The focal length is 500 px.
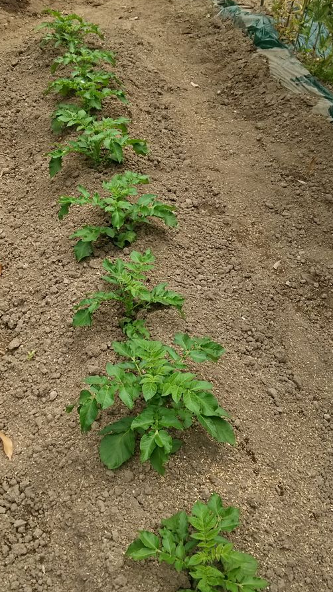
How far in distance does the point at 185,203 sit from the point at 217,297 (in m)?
0.84

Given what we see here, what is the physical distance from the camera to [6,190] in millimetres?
3605

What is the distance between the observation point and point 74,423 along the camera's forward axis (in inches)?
87.1

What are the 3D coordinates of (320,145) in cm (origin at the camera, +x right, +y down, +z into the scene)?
(113, -110, 376)

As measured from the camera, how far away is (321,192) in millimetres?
3512

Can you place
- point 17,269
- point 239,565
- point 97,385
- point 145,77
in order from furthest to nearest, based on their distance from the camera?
point 145,77 → point 17,269 → point 97,385 → point 239,565

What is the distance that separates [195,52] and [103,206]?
2.91m

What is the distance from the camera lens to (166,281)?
9.03 ft

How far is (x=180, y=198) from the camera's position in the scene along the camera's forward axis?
3.39m

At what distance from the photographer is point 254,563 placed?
1.69 meters

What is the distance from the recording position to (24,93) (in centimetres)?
430

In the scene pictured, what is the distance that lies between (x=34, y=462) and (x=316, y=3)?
3.77 metres

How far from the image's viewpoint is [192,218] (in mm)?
3261

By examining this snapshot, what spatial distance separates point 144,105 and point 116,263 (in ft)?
7.03

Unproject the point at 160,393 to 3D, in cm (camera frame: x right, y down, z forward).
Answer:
(-2, 38, 199)

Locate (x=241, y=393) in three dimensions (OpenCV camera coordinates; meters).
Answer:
(0.35, 0.46, 2.39)

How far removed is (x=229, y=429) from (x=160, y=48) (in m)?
4.17

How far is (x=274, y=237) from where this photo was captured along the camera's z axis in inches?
129

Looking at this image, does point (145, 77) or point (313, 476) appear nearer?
point (313, 476)

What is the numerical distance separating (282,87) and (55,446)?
11.4 feet

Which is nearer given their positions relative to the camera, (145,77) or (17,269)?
(17,269)

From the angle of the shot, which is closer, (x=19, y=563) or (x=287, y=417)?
(x=19, y=563)

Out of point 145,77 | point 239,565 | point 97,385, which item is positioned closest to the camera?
point 239,565
